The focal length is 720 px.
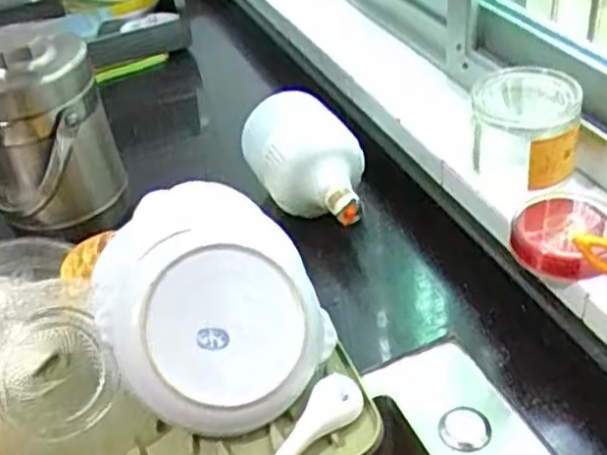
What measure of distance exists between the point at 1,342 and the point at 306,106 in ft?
1.163

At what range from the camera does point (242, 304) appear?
53.8 cm

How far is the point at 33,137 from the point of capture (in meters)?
0.702

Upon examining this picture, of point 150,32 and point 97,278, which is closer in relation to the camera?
point 97,278

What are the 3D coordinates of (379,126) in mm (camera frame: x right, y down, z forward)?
(76, -102, 728)

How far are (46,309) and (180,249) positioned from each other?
10.9cm

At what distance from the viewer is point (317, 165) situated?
670 mm

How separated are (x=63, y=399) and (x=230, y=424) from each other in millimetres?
129

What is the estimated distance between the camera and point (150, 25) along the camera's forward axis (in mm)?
1104

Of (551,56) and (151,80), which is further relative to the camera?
(151,80)

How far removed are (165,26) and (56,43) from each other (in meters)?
0.382

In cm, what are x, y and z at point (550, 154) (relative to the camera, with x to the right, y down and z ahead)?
(19.2, -5.7, 55.7)

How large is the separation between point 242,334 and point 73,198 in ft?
0.947

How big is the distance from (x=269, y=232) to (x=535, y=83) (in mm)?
239

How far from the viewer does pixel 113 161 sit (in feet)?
2.357

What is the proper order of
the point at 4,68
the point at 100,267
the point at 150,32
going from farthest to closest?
1. the point at 150,32
2. the point at 4,68
3. the point at 100,267

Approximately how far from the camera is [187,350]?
1.700ft

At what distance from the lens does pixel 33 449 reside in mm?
518

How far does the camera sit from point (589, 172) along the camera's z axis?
58.8 cm

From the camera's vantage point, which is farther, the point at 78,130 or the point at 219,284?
the point at 78,130

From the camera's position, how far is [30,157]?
722 mm

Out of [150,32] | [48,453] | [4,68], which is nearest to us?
[48,453]

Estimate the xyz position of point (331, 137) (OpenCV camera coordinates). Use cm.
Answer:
(2.8, -8.9, 71.7)
